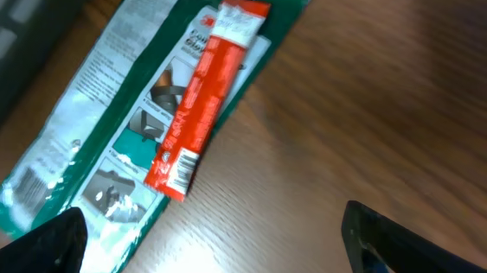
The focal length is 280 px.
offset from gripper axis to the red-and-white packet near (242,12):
24 millimetres to the right / 63 millimetres up
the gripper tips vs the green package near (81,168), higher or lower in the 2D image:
lower
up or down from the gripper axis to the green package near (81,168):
down
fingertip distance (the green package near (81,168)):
165 millimetres
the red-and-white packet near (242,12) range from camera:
201 millimetres
